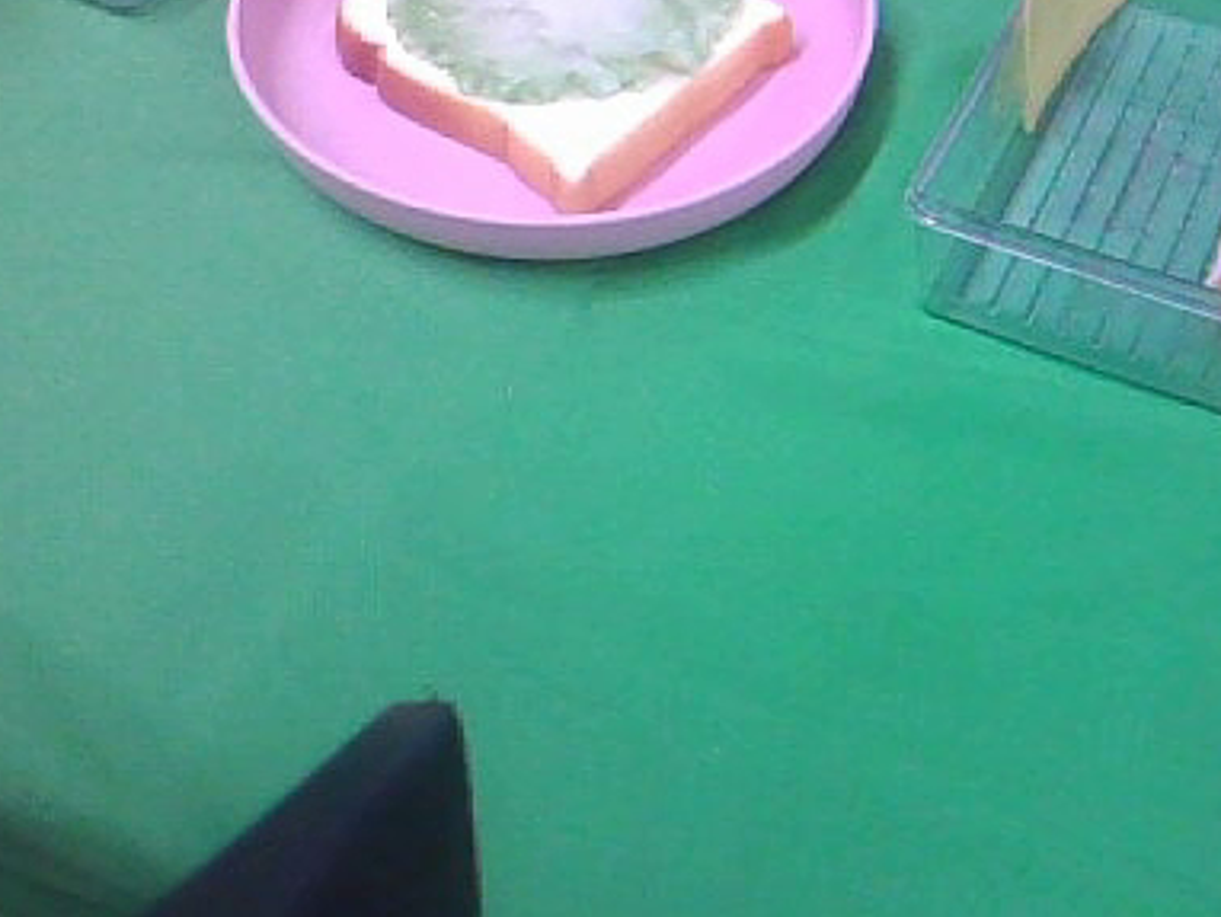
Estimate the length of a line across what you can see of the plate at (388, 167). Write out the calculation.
Actual size ≈ 20.1 cm
Opposite edges: (228, 38), (874, 38)
Size in the image = 874 - 228 = 646 px
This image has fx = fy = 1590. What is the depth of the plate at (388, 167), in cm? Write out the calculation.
Depth = focal length · actual size / size in the image = 1590 · 20.1 / 646 = 49.5 cm
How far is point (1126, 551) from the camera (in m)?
0.425
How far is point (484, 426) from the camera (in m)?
0.440
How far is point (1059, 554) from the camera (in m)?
0.423
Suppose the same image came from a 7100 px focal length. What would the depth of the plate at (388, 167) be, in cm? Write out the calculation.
Depth = focal length · actual size / size in the image = 7100 · 20.1 / 646 = 220.9 cm
